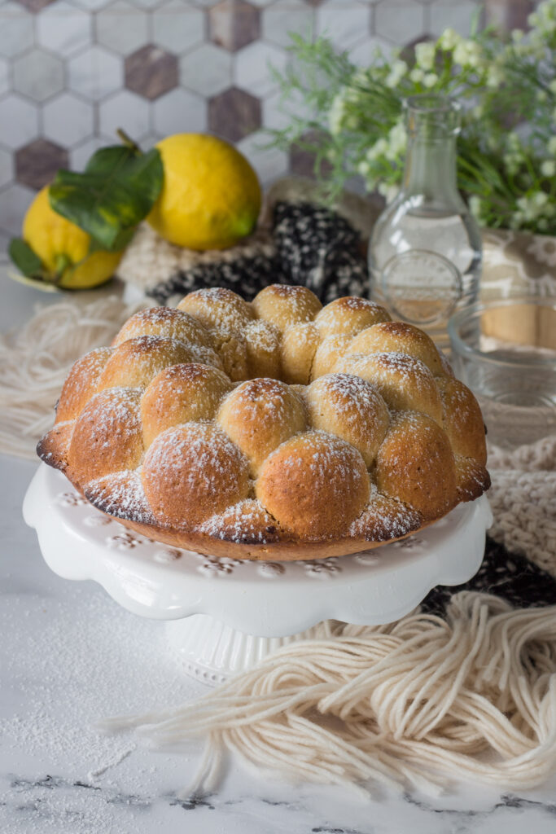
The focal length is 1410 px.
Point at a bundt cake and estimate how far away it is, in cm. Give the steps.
Location: (268, 427)
Opposite edges: (58, 418), (484, 438)
Apparent size = √((484 − 58)² + (438 − 418)²) = 426 px
True size ≈ 22.6 cm
Depth = focal length × true size ÷ apparent size = 1410 × 22.6 ÷ 426 = 74.8 cm
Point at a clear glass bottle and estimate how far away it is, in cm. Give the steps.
Location: (426, 227)
Opposite edges: (424, 329), (431, 97)
Apparent size = √((431 − 424)² + (329 − 97)²) = 232 px
True size ≈ 16.8 cm
Depth = focal length × true size ÷ apparent size = 1410 × 16.8 ÷ 232 = 102.1 cm
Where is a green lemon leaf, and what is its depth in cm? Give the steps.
Location: (109, 194)
Opposite edges: (67, 219), (161, 160)
Apparent size = √((161 − 67)² + (219 − 160)²) = 111 px
True size ≈ 8.7 cm
Depth = focal length × true size ÷ apparent size = 1410 × 8.7 ÷ 111 = 110.5 cm
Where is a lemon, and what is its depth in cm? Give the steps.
Location: (205, 193)
Opposite edges: (192, 133), (216, 248)
Apparent size = √((216 − 192)² + (248 − 133)²) = 117 px
True size ≈ 9.3 cm
Depth = focal length × true size ÷ apparent size = 1410 × 9.3 ÷ 117 = 112.1 cm
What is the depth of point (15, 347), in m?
1.112
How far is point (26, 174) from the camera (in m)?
1.303
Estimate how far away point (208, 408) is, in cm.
75.0
